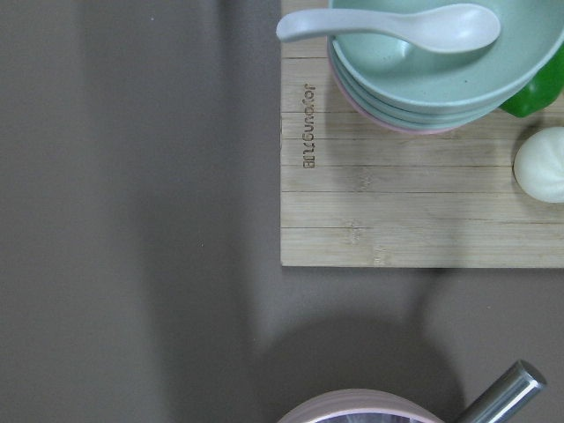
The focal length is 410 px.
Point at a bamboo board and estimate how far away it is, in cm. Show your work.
Pixel: (397, 212)
Endpoints: (281, 152), (514, 154)
Apparent size = √((514 − 281)² + (154 − 152)²) = 233 px
Physical size ≈ 19.5 cm
Depth = focal length × physical size ÷ apparent size = 410 × 19.5 ÷ 233 = 34.3 cm
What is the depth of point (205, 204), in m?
0.363
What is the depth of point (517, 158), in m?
0.331
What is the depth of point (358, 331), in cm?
36.2
